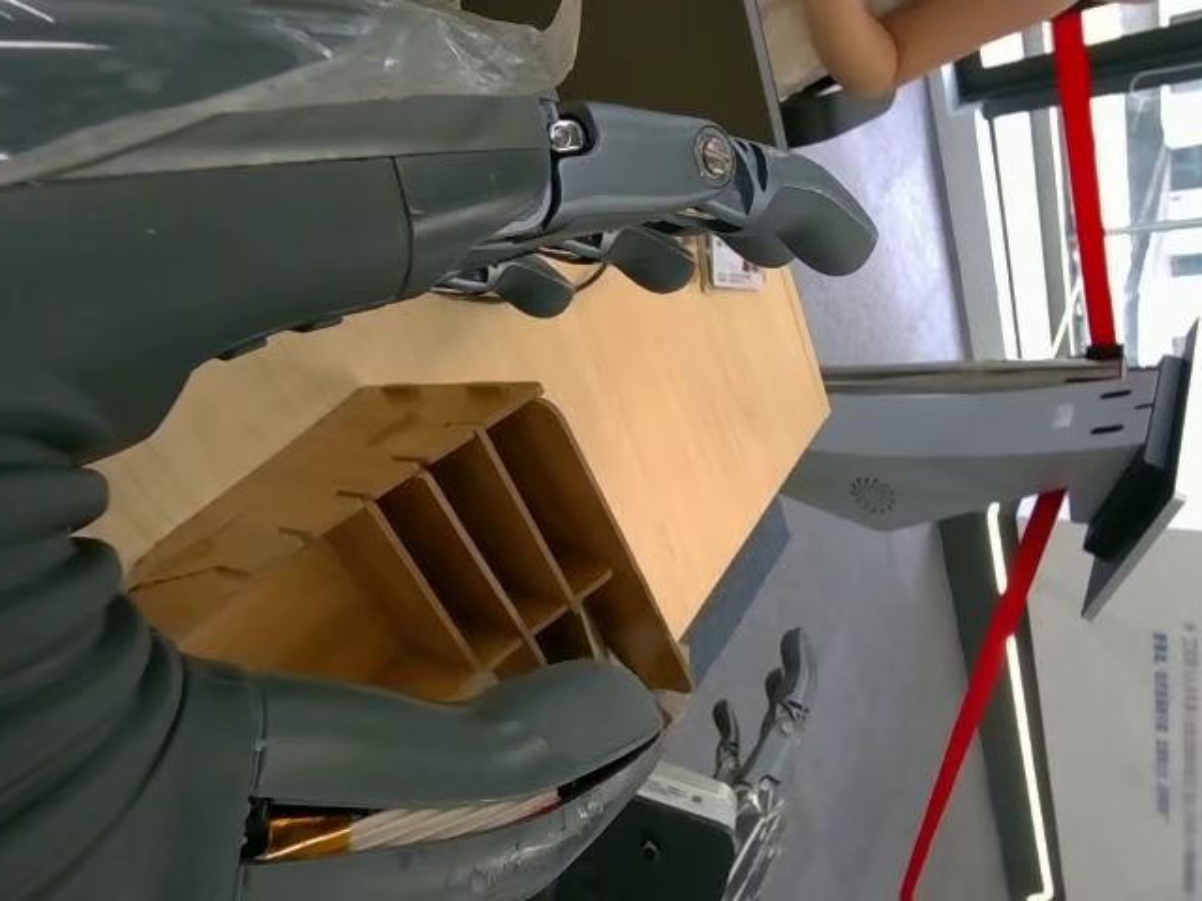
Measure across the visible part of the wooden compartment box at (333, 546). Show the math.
True size ≈ 17.9 cm
Edges: (150, 553), (621, 536)
Apparent size = √((621 - 150)² + (553 - 536)²) = 471 px
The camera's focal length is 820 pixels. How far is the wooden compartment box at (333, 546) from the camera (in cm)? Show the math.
Distance from the camera = focal length × true size / apparent size = 820 × 17.9 / 471 = 31.2 cm
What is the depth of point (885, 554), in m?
2.46
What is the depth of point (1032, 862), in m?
3.27
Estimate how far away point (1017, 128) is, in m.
2.69
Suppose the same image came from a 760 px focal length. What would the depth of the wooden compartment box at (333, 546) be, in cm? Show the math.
Distance from the camera = focal length × true size / apparent size = 760 × 17.9 / 471 = 28.9 cm
